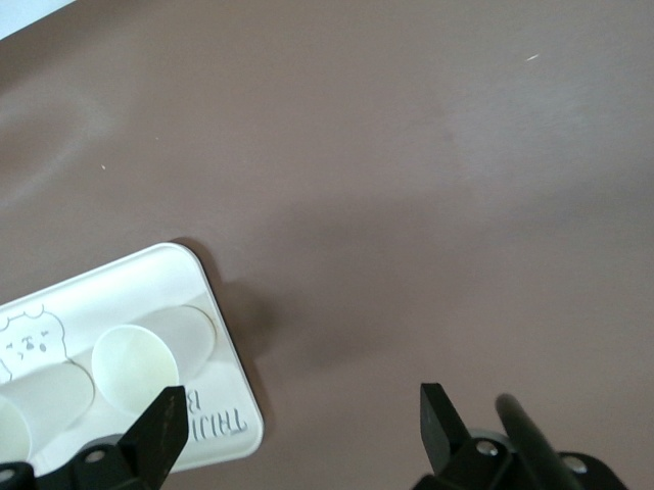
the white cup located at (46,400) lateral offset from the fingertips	left: 0.25 m
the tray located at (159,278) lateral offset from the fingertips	left: 0.15 m
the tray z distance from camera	0.38 m
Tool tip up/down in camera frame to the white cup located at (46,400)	down
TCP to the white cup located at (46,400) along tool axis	0.19 m
